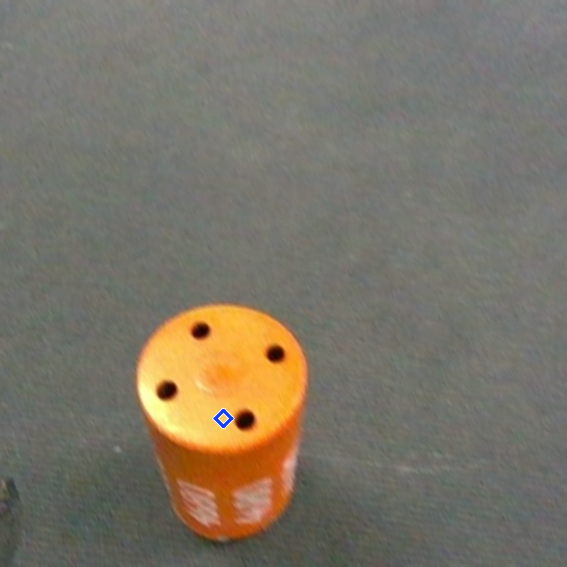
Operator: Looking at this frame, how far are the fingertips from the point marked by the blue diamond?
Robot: That's about 7.4 centimeters.
